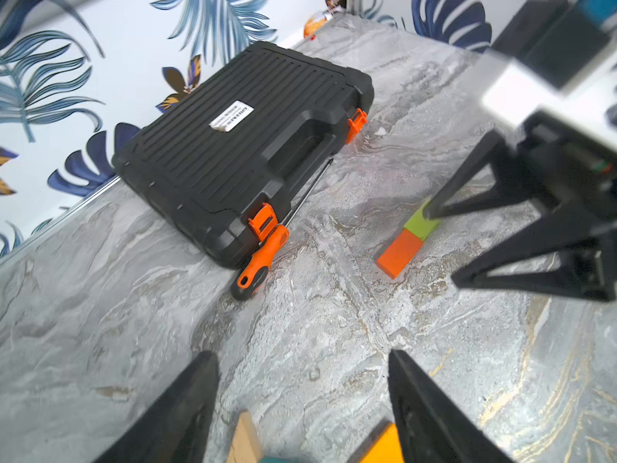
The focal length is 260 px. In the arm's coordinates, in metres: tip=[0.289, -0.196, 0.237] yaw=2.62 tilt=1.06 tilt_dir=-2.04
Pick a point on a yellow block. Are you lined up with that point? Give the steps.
Yellow block: pixel (384, 444)
Where the gripper would land if lowered vertically: (326, 390)
Offset right in the image: about 0.053 m
Offset up in the image: about -0.042 m
Image right, in the arm's axes = (cos(yaw), sin(yaw)) = (cos(2.62), sin(2.62)) = (-0.867, 0.498)
Image up, in the arm's axes = (-sin(yaw), cos(yaw)) = (-0.498, -0.867)
Move = offset right * image right + offset up * image up = 0.053 * (-0.867, 0.498) + (-0.042) * (-0.498, -0.867) = (-0.025, 0.063) m
New position = tip + move = (0.289, -0.196) + (-0.025, 0.063) = (0.264, -0.133) m
Length of the move = sqrt((-0.025)^2 + 0.063^2) = 0.068 m
Lined up (within 0.02 m)? 0.068 >= 0.02, so no
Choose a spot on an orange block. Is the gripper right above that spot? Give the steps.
Orange block: pixel (405, 246)
Where the gripper would land if lowered vertically: (326, 390)
Offset right in the image: about 0.110 m
Offset up in the image: about 0.145 m
Image right, in the arm's axes = (cos(yaw), sin(yaw)) = (cos(2.62), sin(2.62)) = (-0.867, 0.498)
Image up, in the arm's axes = (-sin(yaw), cos(yaw)) = (-0.498, -0.867)
Move = offset right * image right + offset up * image up = 0.110 * (-0.867, 0.498) + 0.145 * (-0.498, -0.867) = (-0.168, -0.071) m
New position = tip + move = (0.289, -0.196) + (-0.168, -0.071) = (0.121, -0.267) m
Length of the move = sqrt((-0.168)^2 + (-0.071)^2) = 0.182 m
Lined up (within 0.02 m)? 0.182 >= 0.02, so no
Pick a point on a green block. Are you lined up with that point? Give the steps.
Green block: pixel (423, 232)
Where the gripper would land if lowered vertically: (326, 390)
Offset right in the image: about 0.136 m
Offset up in the image: about 0.162 m
Image right, in the arm's axes = (cos(yaw), sin(yaw)) = (cos(2.62), sin(2.62)) = (-0.867, 0.498)
Image up, in the arm's axes = (-sin(yaw), cos(yaw)) = (-0.498, -0.867)
Move = offset right * image right + offset up * image up = 0.136 * (-0.867, 0.498) + 0.162 * (-0.498, -0.867) = (-0.199, -0.073) m
New position = tip + move = (0.289, -0.196) + (-0.199, -0.073) = (0.090, -0.269) m
Length of the move = sqrt((-0.199)^2 + (-0.073)^2) = 0.212 m
Lined up (within 0.02 m)? 0.212 >= 0.02, so no
